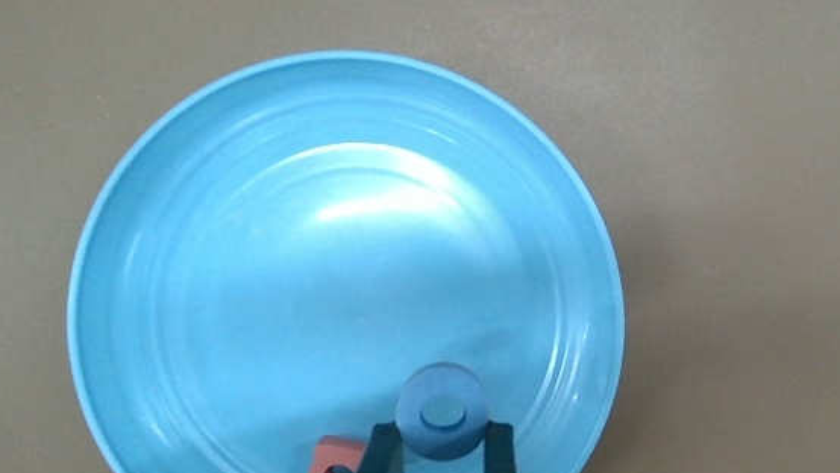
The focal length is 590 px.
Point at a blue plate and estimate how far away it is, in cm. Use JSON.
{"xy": [340, 222], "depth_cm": 22.6}
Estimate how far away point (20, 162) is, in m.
0.225
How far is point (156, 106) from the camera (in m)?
0.226
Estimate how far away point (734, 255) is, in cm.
23.8
